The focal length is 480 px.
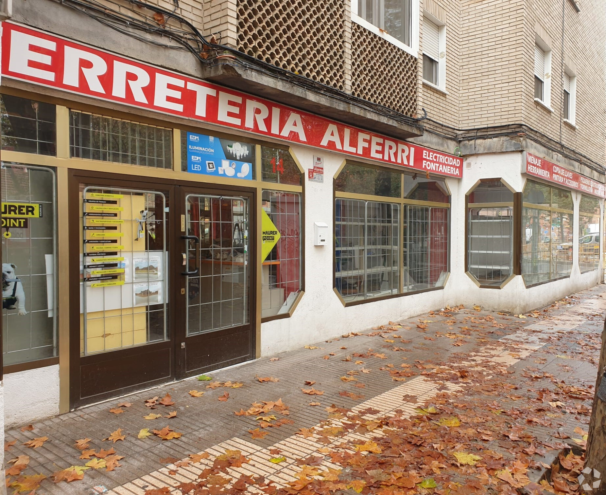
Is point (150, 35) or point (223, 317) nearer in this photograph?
point (150, 35)

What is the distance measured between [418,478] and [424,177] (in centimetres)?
772

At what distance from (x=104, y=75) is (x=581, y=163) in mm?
14456

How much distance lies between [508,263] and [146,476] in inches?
378

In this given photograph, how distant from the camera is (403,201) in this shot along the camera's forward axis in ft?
31.7

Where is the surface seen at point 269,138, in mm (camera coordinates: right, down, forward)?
(-447, -1475, 6477)

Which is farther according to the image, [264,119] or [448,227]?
[448,227]

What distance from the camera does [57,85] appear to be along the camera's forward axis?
4.28m

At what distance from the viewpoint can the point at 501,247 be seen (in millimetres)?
11070

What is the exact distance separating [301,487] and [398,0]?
8.76 meters

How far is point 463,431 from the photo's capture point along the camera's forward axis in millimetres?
4254

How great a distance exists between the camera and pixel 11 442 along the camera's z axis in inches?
153

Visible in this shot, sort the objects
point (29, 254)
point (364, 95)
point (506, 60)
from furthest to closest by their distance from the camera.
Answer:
point (506, 60)
point (364, 95)
point (29, 254)

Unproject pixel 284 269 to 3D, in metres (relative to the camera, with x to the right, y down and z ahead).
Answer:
(-0.27, 0.33, 6.98)

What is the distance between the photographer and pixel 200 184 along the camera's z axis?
568 centimetres

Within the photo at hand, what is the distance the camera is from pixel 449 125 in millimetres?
11000

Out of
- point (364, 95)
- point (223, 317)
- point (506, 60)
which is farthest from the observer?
point (506, 60)

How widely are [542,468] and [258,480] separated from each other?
214cm

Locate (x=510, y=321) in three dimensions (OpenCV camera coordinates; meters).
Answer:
(4.25, 1.52, 9.78)

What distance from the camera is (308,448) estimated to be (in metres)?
3.94

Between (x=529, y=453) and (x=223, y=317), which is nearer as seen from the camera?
(x=529, y=453)

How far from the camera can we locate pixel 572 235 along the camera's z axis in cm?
1457

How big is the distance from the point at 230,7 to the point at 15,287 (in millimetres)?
3762
